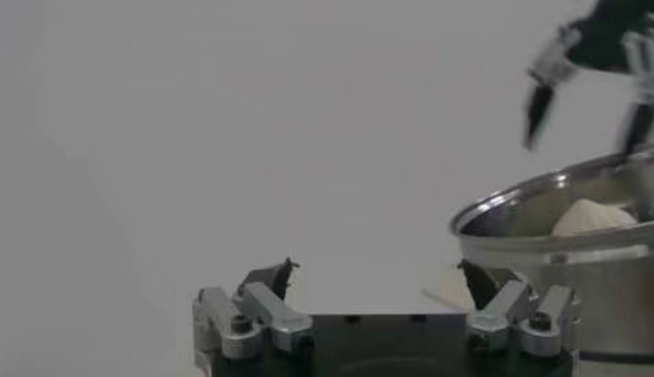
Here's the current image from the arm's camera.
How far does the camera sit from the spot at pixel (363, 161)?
approximately 0.669 metres
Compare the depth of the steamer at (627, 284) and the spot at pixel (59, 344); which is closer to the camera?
the steamer at (627, 284)
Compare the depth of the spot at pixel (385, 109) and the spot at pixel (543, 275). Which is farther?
the spot at pixel (385, 109)
